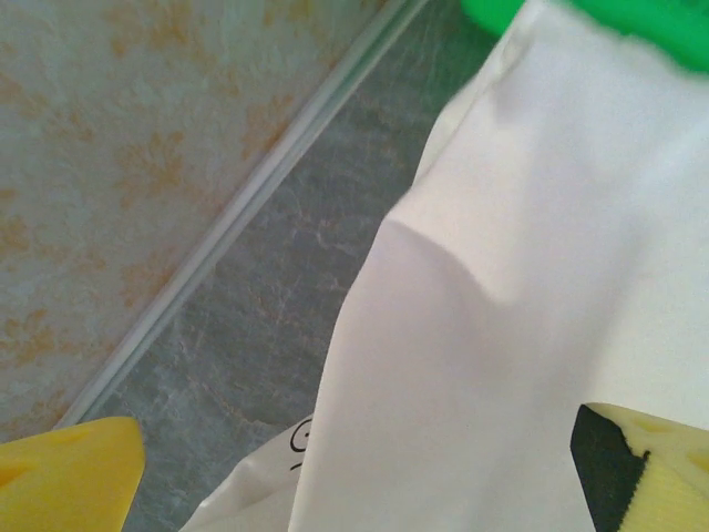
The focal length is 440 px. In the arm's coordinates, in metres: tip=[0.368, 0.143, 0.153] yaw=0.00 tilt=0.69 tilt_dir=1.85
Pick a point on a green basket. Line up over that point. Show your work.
Green basket: pixel (676, 24)
Spot straight below the gripper: (421, 386)
Offset right in the picture: about 0.099 m
Offset up in the picture: about 0.121 m
Picture right, in the arm's axes = (cos(yaw), sin(yaw)) = (cos(0.00), sin(0.00)) = (1.000, 0.000)
Picture up, in the arm's axes = (-sin(yaw), cos(yaw)) = (0.000, 1.000)
Move = offset right * picture right + offset up * picture up = 0.099 * (1.000, 0.000) + 0.121 * (0.000, 1.000) = (0.099, 0.121) m
New position = tip + move = (0.368, 0.143) + (0.099, 0.121) = (0.467, 0.264) m
Length of the move = sqrt(0.099^2 + 0.121^2) = 0.156 m
Lined up to begin with (within 0.02 m)? 0.156 >= 0.02, so no
